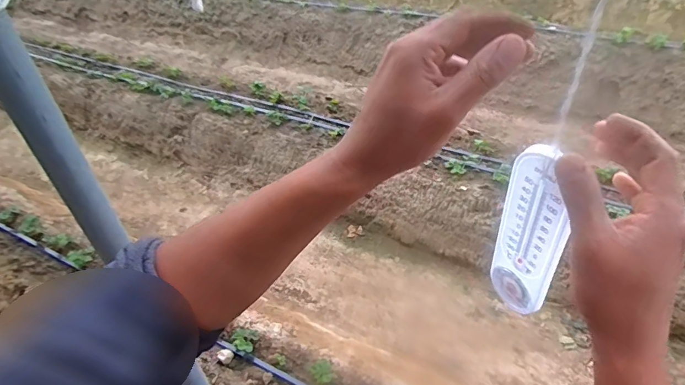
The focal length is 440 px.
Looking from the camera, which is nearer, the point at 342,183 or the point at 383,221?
the point at 342,183

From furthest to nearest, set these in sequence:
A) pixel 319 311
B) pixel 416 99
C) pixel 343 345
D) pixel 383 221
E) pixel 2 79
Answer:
pixel 383 221 → pixel 319 311 → pixel 343 345 → pixel 2 79 → pixel 416 99

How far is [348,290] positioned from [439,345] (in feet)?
1.625

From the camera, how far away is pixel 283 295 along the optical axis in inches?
83.22

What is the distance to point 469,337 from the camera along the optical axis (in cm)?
200.7

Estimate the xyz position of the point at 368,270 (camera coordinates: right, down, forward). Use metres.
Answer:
(0.133, 0.403, 2.284)

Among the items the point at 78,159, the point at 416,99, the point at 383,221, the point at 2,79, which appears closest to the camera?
the point at 416,99

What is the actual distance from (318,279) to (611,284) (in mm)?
1973

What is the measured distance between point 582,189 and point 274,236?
232 millimetres

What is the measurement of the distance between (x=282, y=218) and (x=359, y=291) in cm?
191.2

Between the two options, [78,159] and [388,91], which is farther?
[78,159]

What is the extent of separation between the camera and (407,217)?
7.616 feet

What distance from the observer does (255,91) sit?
112.93 inches

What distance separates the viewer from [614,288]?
0.300 m

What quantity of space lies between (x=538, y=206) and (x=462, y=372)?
1.699 meters

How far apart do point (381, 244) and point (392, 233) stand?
0.092m

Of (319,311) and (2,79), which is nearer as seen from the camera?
(2,79)

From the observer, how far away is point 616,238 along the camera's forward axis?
29.9 cm

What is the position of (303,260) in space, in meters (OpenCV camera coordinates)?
(-0.200, 0.346, 2.244)

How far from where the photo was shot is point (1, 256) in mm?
2007

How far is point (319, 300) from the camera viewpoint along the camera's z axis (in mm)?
2159

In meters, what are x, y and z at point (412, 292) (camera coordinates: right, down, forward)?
(0.345, 0.492, 2.185)

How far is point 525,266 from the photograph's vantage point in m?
0.464
